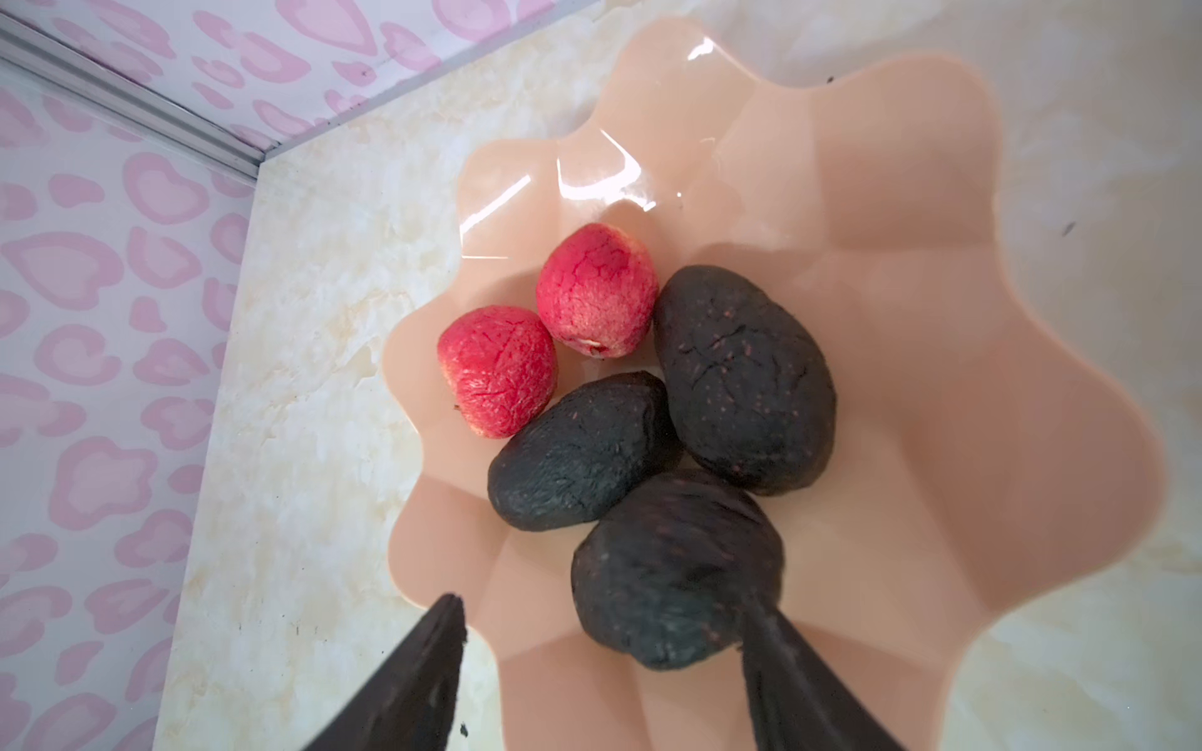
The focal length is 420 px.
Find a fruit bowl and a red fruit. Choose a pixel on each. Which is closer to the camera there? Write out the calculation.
Fruit bowl: pixel (991, 486), depth ≈ 10.8 cm
Red fruit: pixel (498, 363), depth ≈ 17.3 cm
Comparison: 10.8 < 17.3
Closer to the camera: fruit bowl
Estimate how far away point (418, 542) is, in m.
0.192
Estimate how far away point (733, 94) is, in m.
0.152
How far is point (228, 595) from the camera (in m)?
0.392
